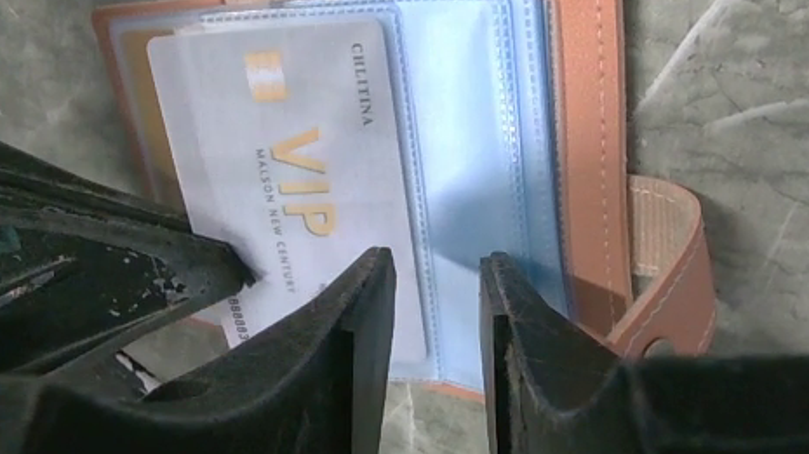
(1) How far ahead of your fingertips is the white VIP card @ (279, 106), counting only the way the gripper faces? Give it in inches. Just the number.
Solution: 1.1
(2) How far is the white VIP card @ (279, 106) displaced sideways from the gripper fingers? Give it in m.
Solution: 0.038 left
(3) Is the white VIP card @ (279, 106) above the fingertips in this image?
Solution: yes
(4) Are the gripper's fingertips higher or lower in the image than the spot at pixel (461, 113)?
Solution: lower
